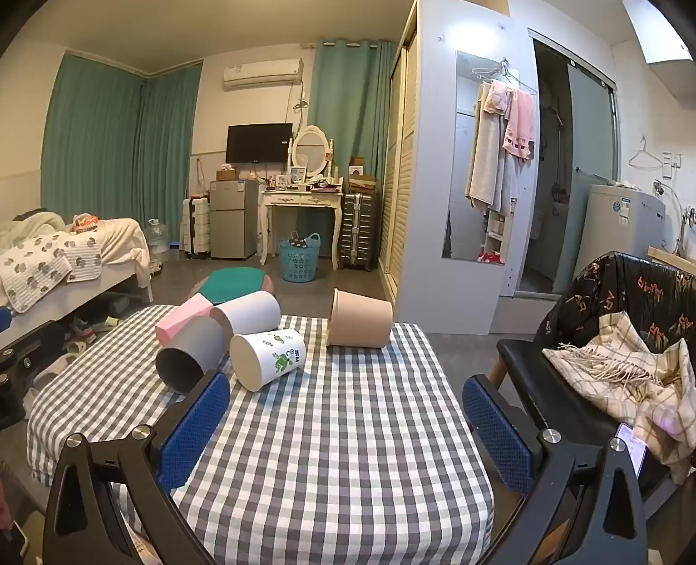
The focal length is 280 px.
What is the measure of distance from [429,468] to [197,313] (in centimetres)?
37.9

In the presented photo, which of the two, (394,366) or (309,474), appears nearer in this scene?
(309,474)

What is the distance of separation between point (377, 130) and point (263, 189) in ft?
4.38

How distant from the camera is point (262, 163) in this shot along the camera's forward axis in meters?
2.71

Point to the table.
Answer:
(338, 441)

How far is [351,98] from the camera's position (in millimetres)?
2461

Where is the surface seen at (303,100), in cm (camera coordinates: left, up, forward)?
(46.4, 193.8, 250.8)

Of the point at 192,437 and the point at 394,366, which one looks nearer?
the point at 192,437

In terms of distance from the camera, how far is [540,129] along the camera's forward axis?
2019mm

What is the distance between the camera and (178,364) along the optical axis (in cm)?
28.9

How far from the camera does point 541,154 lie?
2127mm

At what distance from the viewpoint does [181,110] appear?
8.348ft

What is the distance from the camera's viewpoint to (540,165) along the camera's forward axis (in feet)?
7.11

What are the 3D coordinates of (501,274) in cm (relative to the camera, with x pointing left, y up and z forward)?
(-87.3, 5.1, 142.2)

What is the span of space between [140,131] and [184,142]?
83.9 cm

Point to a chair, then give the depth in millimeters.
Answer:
(540, 381), 425 millimeters

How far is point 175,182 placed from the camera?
9.305ft

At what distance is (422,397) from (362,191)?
2.33 m

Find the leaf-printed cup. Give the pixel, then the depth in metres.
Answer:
(268, 358), 0.299 metres

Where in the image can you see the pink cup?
[184,321]

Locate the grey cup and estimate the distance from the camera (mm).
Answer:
(191, 352), 270 mm

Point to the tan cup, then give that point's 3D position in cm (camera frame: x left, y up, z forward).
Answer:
(361, 319), at (-1.8, -5.2, 38.9)

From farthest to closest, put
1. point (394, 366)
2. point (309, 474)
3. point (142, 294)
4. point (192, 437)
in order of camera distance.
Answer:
point (142, 294) → point (394, 366) → point (309, 474) → point (192, 437)
